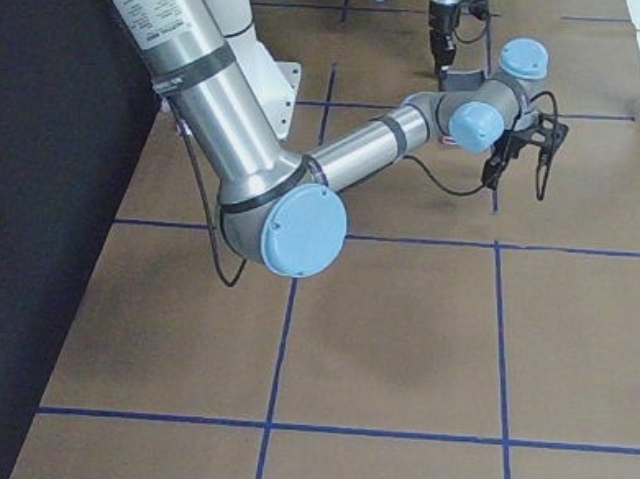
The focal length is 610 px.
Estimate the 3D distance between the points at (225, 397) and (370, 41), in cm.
103.1
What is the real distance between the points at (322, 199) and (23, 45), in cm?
69.7
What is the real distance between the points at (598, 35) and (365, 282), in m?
1.008
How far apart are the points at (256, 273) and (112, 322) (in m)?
0.278
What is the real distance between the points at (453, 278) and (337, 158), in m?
0.390
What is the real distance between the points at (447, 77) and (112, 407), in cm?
105.2
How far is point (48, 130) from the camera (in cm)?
113.9
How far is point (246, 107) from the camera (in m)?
0.673
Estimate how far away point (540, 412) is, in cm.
103.5
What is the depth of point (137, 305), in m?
1.153
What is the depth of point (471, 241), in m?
1.243
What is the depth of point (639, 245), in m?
1.235
